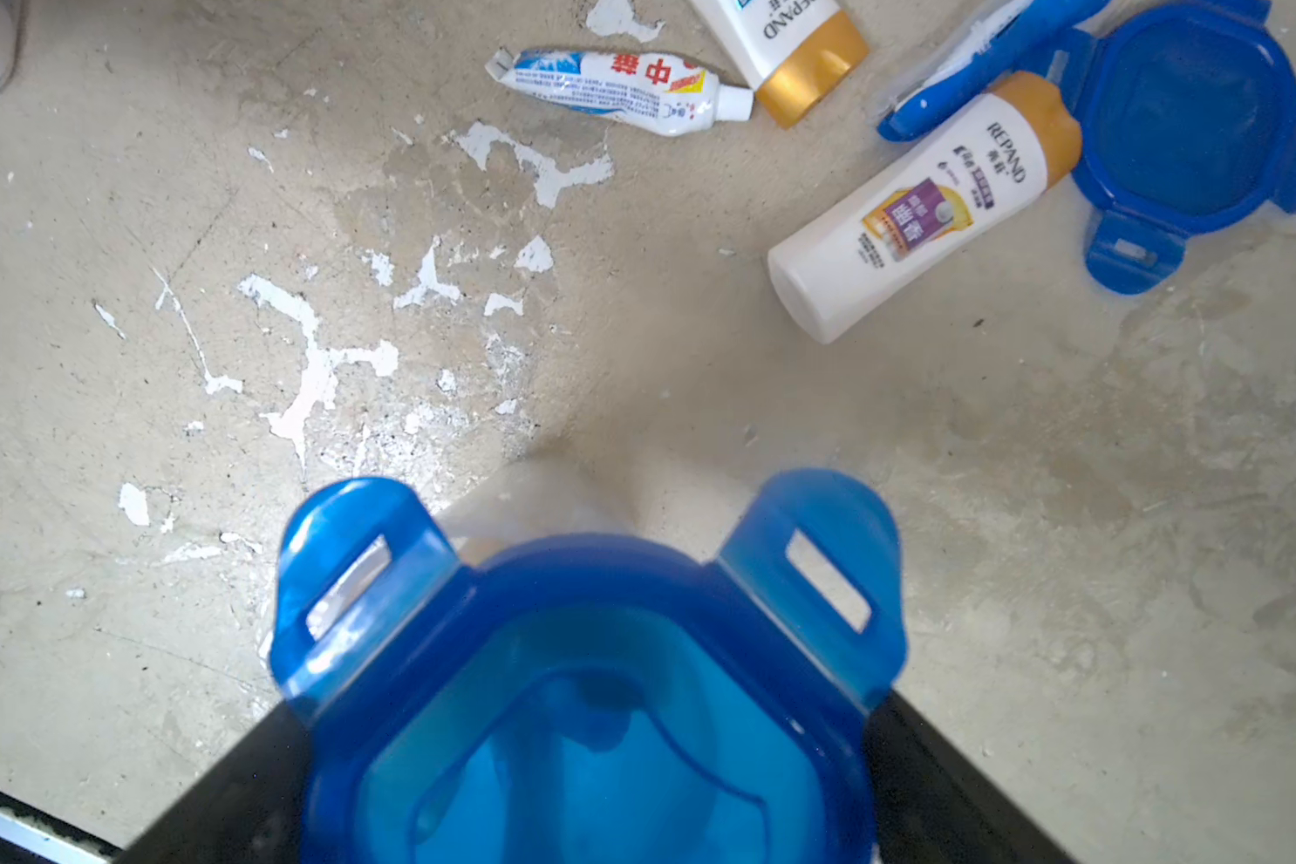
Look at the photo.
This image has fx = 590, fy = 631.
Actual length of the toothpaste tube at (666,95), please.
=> 3.5 inches
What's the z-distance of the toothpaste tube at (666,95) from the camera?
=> 9.1 inches
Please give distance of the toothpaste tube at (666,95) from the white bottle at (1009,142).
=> 5.0 inches
